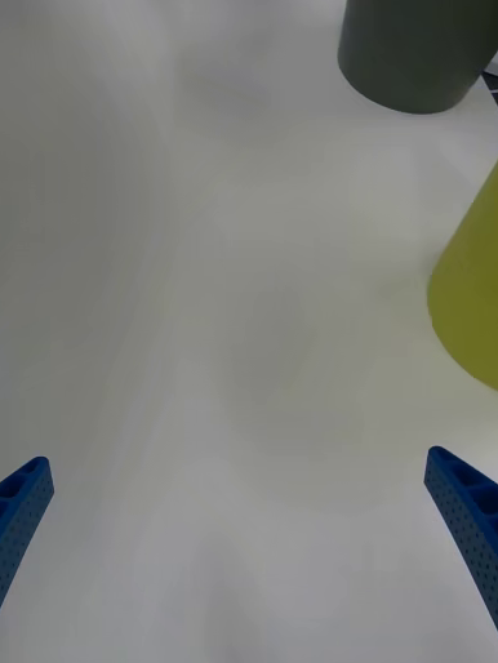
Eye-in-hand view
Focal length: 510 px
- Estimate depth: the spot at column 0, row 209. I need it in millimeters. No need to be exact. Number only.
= 438
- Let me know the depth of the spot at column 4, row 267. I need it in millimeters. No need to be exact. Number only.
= 414
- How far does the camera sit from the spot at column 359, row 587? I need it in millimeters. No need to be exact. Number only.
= 343
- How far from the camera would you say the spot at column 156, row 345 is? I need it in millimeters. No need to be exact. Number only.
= 400
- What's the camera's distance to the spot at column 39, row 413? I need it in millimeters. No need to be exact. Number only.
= 364
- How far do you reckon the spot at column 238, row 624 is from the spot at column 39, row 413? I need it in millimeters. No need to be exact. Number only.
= 197
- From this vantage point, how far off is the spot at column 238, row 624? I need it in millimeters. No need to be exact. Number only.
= 324
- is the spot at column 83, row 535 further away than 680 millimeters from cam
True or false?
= False.
